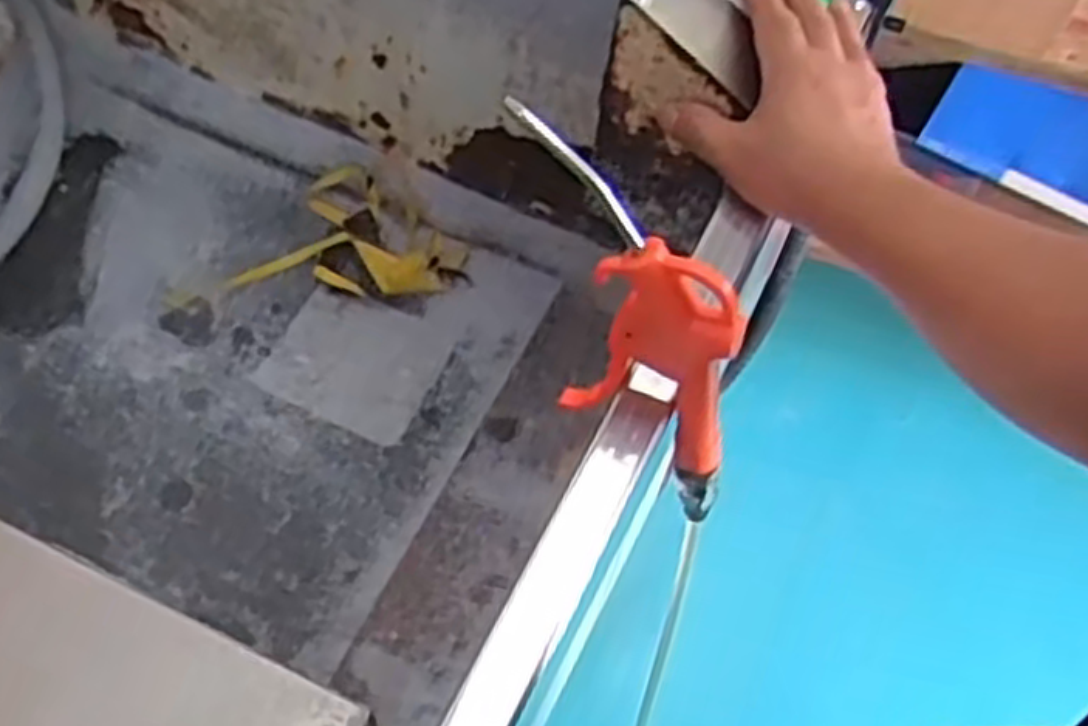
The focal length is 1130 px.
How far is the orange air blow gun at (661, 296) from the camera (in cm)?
52.3
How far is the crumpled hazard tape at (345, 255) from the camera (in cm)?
99.4
